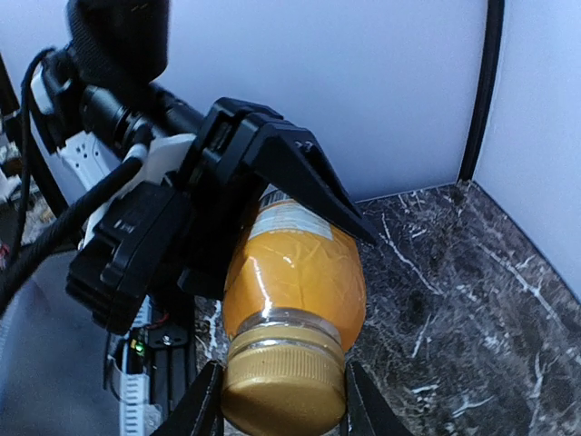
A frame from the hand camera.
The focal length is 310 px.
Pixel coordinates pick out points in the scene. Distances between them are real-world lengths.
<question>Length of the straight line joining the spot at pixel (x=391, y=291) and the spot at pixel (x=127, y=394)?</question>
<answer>~18.3in</answer>
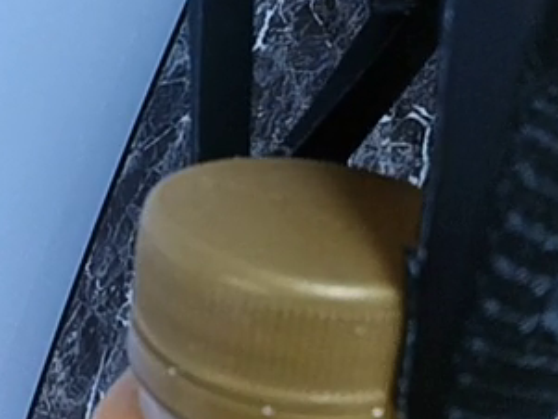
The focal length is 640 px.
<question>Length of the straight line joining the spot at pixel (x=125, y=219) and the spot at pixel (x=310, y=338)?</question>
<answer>~25.9in</answer>
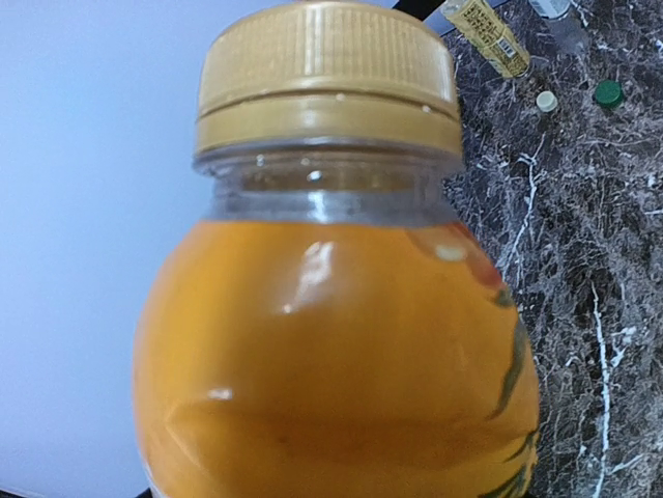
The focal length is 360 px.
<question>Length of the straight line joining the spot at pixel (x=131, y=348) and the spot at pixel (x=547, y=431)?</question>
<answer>~23.4in</answer>
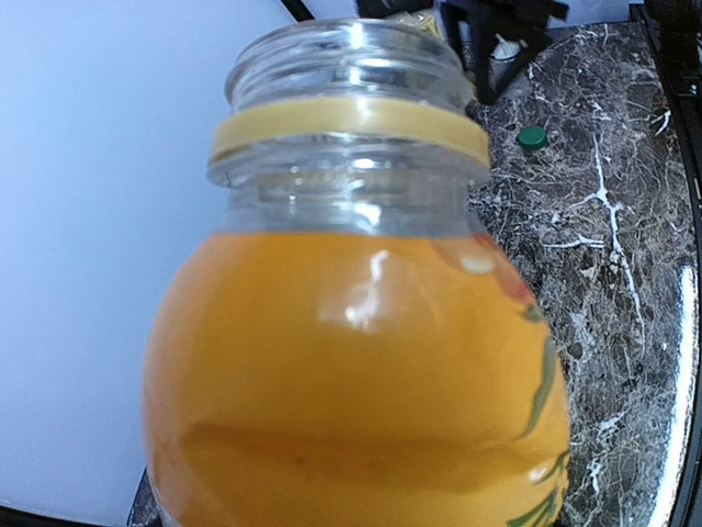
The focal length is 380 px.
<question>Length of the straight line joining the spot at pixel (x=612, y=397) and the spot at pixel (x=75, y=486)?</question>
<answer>~30.5in</answer>
